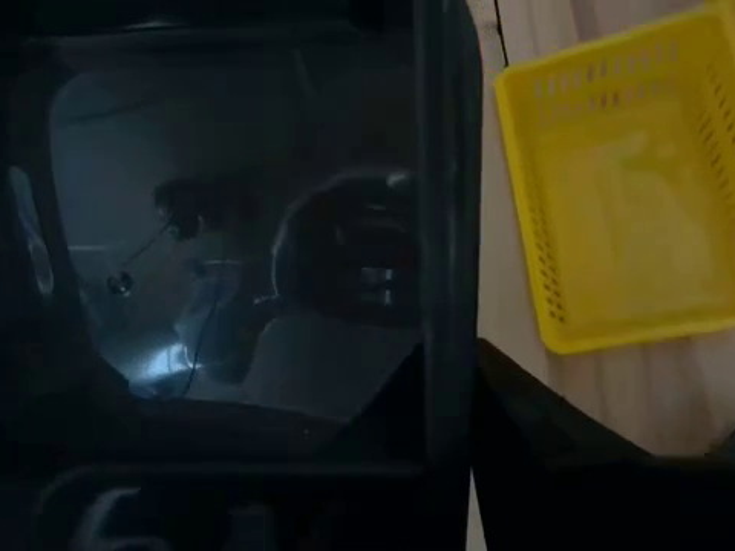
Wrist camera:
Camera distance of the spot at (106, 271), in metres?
Around 0.184 m.

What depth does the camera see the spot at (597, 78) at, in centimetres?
Maybe 27.0 cm.

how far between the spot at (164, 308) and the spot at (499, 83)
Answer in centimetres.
Close to 21.3 cm.

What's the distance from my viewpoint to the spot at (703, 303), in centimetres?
I'd say 26.1 cm.

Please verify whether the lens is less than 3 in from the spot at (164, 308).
no

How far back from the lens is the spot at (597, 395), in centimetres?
27.4 cm.

